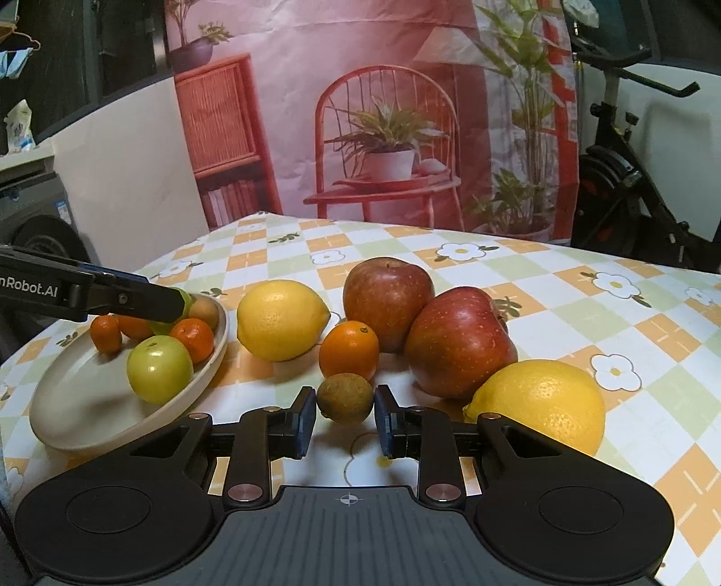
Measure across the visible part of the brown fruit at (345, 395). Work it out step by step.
Real size ≈ 2.2 cm
Opposite edges: (345, 373), (345, 423)
Size in pixels = 423 − 373 = 50 px
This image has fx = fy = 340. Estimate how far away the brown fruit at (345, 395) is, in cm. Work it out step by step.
Distance from the camera = focal length × real size ÷ size in pixels = 340 × 2.2 ÷ 50 = 15.0 cm
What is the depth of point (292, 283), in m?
0.23
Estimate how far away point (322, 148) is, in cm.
80.2
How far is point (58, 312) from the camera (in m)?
0.10
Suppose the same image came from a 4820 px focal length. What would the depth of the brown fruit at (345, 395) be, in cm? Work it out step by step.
Distance from the camera = focal length × real size ÷ size in pixels = 4820 × 2.2 ÷ 50 = 212.1 cm
